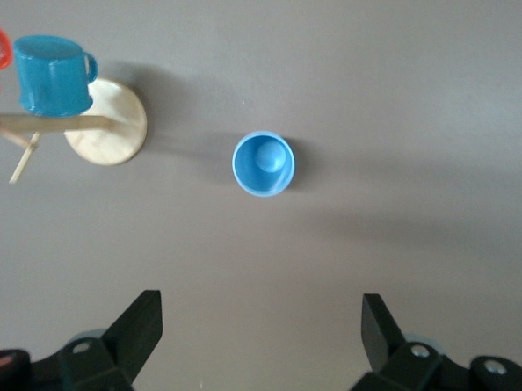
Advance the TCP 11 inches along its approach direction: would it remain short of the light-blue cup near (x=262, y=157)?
yes
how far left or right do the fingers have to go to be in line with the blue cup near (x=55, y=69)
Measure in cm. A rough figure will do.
left: 24 centimetres
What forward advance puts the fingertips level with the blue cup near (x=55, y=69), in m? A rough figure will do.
~0.21 metres
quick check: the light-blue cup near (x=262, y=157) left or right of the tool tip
left
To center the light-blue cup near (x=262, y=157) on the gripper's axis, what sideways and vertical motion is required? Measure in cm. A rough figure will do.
left: 2 centimetres / up: 7 centimetres
